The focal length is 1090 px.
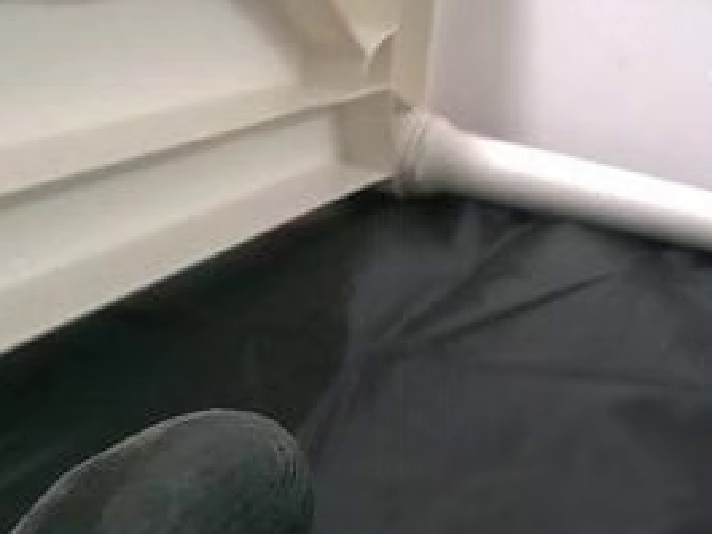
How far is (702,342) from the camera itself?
447 millimetres

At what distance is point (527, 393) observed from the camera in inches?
15.01

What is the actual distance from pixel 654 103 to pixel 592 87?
0.133ft

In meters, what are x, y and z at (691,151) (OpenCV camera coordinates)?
(0.212, -0.075, 0.670)

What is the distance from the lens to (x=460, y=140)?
629mm

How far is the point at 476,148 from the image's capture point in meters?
0.628

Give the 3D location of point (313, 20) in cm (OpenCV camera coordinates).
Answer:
(-1.9, -11.5, 52.2)

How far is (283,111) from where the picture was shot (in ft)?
1.655

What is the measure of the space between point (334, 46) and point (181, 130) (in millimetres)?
125

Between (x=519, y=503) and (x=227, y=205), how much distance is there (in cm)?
24.7

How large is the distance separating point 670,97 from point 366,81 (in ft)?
0.707

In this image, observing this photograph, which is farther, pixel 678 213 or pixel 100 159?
pixel 678 213

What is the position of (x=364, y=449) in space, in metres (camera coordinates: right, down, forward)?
(0.002, 0.056, 0.333)

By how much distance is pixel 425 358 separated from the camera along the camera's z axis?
40.3 cm

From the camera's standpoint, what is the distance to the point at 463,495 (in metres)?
0.310

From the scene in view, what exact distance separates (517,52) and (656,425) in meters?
0.378

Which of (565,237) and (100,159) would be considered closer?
(100,159)

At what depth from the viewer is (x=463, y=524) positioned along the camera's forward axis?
0.294 meters

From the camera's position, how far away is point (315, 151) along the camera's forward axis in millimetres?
581

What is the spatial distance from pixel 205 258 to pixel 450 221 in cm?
15.8
